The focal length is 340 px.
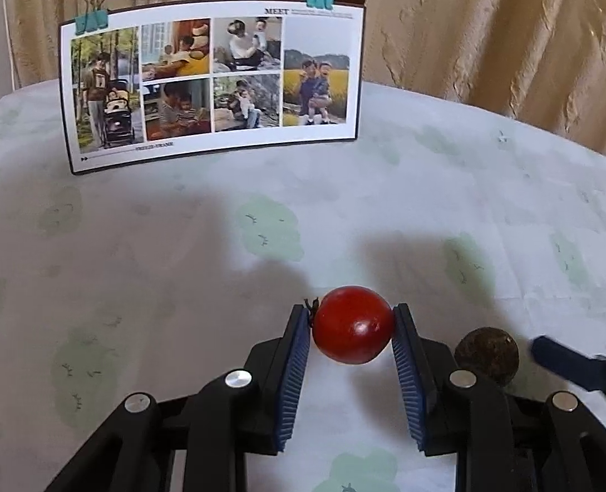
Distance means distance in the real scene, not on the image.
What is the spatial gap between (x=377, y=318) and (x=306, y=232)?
14.5 centimetres

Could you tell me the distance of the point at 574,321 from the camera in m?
0.205

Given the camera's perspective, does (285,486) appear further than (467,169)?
No

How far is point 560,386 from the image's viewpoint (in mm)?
170

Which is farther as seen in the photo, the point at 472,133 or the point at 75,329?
the point at 472,133

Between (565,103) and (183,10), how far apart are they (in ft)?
2.391

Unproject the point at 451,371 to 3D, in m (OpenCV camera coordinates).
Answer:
(0.037, 0.033, 0.077)

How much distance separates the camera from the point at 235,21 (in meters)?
0.248

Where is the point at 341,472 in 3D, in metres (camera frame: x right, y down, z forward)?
(0.015, 0.111, 0.140)

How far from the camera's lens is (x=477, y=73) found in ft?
1.973

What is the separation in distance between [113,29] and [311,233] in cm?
24.8

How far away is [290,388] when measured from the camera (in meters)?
0.085

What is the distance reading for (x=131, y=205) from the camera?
0.251 metres

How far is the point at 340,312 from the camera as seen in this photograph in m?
0.111

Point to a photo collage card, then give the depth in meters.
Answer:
(212,82), 0.272 meters

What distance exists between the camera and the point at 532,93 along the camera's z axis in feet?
1.929

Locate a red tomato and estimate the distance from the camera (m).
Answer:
(352, 324), 0.108 m

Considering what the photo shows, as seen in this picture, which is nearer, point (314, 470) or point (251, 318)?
point (314, 470)

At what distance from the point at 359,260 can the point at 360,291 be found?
121mm
